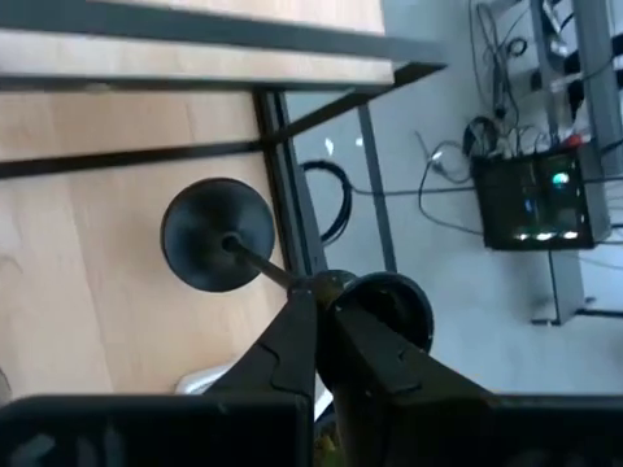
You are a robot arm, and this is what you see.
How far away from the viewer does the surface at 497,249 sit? ~229.0 centimeters
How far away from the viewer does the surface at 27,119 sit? ~24.3 centimeters
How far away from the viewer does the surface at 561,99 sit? ~247.3 centimeters
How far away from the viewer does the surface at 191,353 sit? ~30.4 centimeters
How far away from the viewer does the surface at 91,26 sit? ~10.6 centimeters
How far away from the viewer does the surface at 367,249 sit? ~169.2 centimeters
